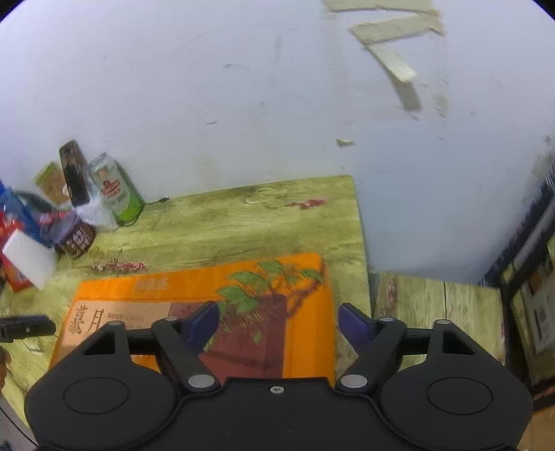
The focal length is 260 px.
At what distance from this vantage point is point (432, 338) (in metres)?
0.073

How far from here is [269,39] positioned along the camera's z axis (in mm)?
292

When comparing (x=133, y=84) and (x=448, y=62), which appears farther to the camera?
(x=133, y=84)

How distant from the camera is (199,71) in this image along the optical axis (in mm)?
335

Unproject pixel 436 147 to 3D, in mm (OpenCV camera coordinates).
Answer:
(282, -172, 382)

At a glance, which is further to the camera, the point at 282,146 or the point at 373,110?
the point at 282,146

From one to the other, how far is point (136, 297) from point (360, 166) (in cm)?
41.9

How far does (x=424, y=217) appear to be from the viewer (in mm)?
505

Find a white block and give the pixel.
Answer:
[30,258]

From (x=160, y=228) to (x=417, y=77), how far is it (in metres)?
0.535

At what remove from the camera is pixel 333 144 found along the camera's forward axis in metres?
0.416

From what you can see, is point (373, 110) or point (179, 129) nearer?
point (373, 110)

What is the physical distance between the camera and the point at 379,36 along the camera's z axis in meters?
0.263

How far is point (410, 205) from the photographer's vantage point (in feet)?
1.602

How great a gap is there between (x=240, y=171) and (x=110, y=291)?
316 mm

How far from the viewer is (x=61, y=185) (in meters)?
0.526

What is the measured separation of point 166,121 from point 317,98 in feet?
0.891

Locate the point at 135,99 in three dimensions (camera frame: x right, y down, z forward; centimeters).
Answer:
(-26.3, -26.4, 37.0)
